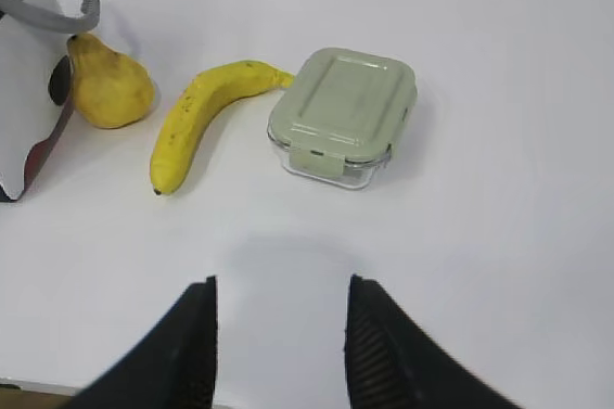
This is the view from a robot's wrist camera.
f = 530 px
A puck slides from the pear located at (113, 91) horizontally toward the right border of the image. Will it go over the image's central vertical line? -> Yes.
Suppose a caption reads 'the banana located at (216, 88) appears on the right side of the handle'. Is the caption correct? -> Yes.
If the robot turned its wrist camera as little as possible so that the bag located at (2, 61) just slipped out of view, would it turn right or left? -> Right.
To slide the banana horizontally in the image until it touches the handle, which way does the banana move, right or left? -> Left.
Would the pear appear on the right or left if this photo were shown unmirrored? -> Left.
